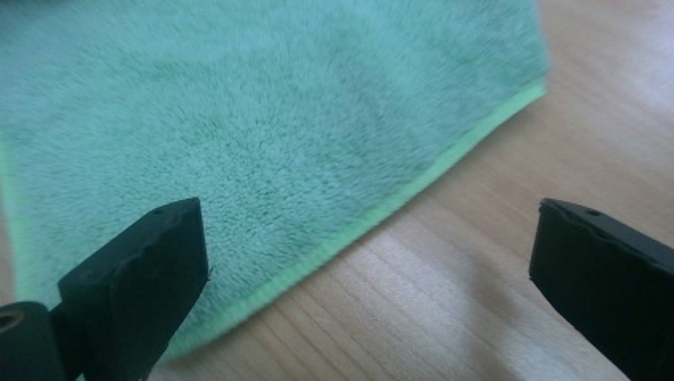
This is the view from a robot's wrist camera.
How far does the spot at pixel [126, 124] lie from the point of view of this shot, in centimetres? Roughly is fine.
14
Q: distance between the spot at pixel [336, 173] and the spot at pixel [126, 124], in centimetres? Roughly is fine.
9
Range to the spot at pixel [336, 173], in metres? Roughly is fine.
0.13
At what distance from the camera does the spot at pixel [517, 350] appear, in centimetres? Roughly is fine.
10
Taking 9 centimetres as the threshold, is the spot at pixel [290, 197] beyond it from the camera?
yep
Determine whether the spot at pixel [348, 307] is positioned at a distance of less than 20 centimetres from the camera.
yep
